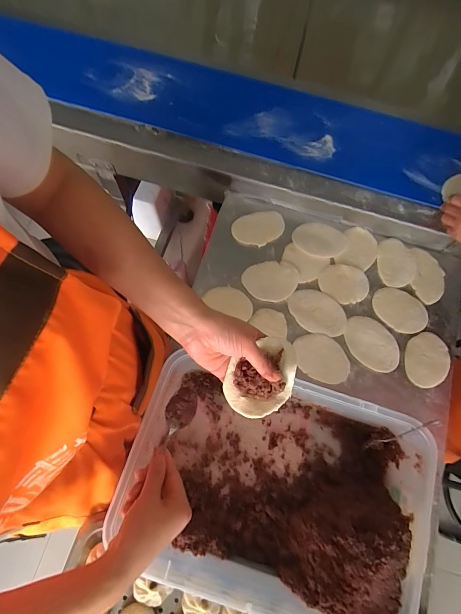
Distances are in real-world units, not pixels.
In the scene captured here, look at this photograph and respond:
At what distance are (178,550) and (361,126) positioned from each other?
78.5 cm

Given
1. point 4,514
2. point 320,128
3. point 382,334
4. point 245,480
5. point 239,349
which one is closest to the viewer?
point 4,514

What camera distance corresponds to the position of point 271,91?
2.149 feet

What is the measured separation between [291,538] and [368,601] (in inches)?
4.40

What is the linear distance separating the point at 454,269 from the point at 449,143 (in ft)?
0.798

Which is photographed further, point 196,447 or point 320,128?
point 320,128

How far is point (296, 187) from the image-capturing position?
626mm

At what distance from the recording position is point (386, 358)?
0.586m

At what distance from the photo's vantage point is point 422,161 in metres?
0.647

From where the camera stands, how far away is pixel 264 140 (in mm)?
646

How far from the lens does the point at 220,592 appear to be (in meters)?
0.396

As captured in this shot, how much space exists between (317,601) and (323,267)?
19.41 inches

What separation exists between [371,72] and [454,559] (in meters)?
1.601

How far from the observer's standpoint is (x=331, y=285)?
622 millimetres

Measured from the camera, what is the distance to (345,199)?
627 millimetres

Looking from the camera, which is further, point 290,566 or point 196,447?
point 196,447

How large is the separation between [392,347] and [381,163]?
0.349 metres

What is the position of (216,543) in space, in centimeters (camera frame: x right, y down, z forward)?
(-1.9, 32.3, 45.8)

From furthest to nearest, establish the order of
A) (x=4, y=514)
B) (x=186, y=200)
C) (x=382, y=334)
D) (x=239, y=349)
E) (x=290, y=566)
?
(x=186, y=200), (x=382, y=334), (x=290, y=566), (x=239, y=349), (x=4, y=514)

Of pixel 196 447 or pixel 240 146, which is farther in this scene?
pixel 240 146

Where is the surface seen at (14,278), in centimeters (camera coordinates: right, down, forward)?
(-13.0, -1.7, 20.2)

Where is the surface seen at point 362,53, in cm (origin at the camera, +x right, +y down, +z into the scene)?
(36.0, -69.2, 91.5)

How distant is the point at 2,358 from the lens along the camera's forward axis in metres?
0.199
